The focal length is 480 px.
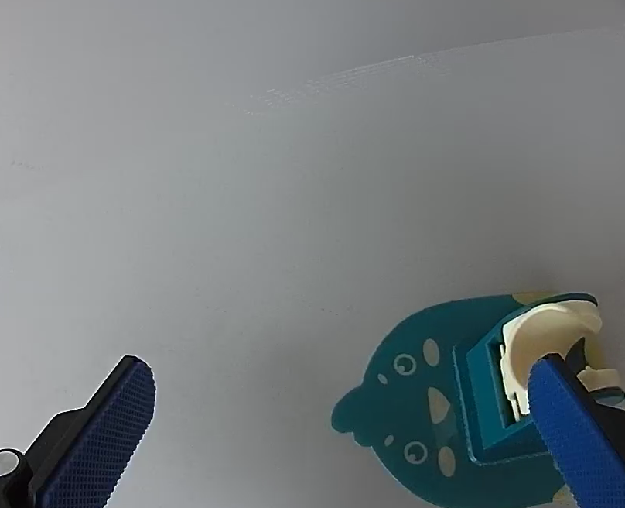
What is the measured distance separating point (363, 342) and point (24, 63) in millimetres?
170

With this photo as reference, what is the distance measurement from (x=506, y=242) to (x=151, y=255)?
14.3 centimetres

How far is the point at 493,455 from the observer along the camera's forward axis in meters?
0.136

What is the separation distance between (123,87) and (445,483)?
0.656 feet

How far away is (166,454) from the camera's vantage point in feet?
0.445

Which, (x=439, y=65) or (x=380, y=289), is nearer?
(x=380, y=289)

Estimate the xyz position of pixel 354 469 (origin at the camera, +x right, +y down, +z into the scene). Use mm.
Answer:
(12, 67, 137)

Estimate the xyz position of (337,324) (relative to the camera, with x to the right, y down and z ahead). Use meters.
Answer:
(0.009, 0.024, 0.165)

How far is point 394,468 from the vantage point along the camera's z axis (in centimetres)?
13.8

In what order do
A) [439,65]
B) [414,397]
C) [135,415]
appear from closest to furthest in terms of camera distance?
[135,415] < [414,397] < [439,65]

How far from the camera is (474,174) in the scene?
0.688 feet

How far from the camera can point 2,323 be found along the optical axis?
6.04 inches

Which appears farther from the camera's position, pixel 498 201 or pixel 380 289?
pixel 498 201

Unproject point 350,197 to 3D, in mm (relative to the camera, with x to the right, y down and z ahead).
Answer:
(16, -24, 197)

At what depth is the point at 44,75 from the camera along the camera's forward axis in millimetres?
165

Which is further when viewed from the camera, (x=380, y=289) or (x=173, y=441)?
(x=380, y=289)

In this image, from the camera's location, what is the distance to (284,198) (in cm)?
19.4

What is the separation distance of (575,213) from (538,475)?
0.414 feet

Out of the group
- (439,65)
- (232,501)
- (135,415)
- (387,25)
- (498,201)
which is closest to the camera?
(135,415)

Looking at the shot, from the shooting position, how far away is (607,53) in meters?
0.301

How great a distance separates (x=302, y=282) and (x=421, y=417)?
0.208ft

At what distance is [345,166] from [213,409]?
0.381 feet

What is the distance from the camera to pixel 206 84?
0.696ft
